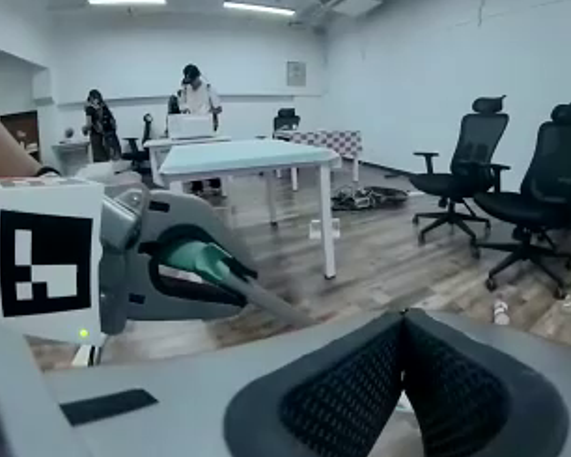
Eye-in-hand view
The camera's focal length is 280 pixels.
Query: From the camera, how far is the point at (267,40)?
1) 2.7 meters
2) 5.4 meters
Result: 2)
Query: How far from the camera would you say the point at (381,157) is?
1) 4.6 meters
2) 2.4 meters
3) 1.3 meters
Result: 1)
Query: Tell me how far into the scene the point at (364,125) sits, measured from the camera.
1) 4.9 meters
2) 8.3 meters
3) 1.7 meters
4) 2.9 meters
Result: 1)
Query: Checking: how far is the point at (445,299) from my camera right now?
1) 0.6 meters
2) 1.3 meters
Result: 2)
